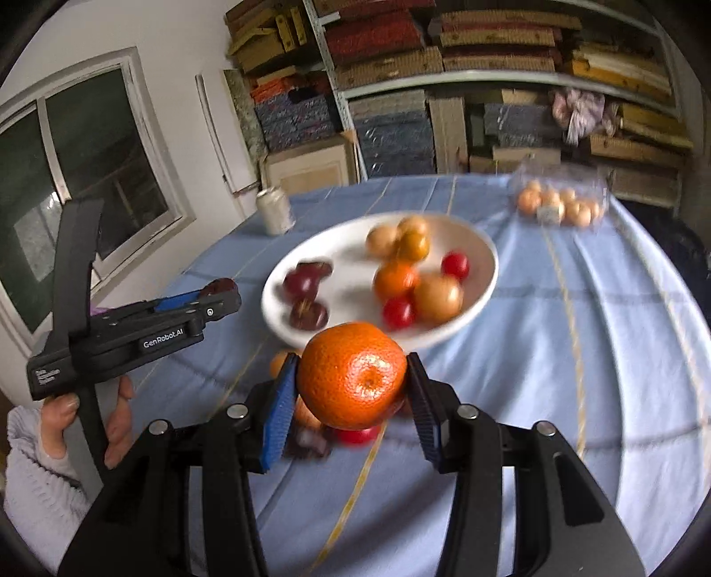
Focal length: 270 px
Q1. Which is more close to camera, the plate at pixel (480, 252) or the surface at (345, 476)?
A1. surface at (345, 476)

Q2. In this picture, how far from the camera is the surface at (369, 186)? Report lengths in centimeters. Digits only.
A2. 62.9

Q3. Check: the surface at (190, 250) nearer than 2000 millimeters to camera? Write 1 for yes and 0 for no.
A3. 1

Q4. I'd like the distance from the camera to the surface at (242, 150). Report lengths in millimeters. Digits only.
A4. 1423

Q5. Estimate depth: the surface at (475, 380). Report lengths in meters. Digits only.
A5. 0.190

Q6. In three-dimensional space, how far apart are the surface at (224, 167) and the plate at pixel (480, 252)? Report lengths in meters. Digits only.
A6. 1.550

